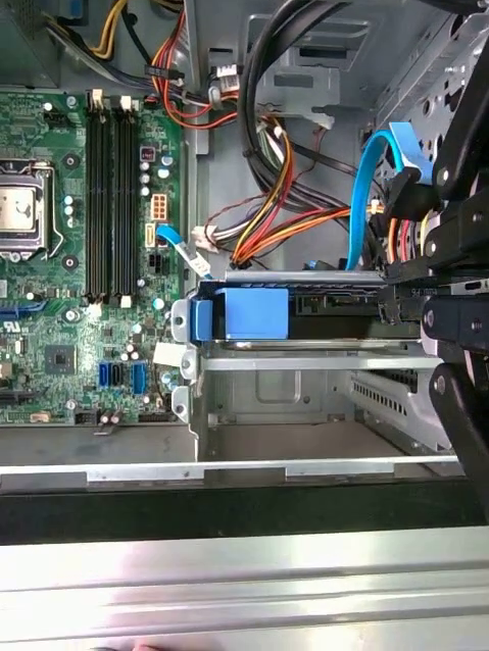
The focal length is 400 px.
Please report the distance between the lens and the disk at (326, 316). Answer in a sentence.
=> The disk at (326, 316) lies at roughly 179 millimetres from the camera.
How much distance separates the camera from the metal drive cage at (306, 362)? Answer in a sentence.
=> From the viewpoint of this photo, the metal drive cage at (306, 362) is 177 millimetres away.
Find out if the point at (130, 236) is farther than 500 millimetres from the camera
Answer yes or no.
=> No.
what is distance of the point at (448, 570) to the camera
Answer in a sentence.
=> The distance between the lens and the point at (448, 570) is 344 millimetres.
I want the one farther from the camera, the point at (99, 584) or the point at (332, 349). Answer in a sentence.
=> Seen from the camera, of the point at (99, 584) and the point at (332, 349) the further one is the point at (99, 584).
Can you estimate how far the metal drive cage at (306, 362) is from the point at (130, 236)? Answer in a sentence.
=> A string stretched from the point at (130, 236) to the metal drive cage at (306, 362) would measure 190 millimetres.
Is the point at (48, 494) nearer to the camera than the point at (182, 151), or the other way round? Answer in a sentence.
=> Measured from the camera, the closer of the point at (182, 151) and the point at (48, 494) is the point at (48, 494).
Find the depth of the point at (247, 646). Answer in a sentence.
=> The camera is separated from the point at (247, 646) by 333 millimetres.
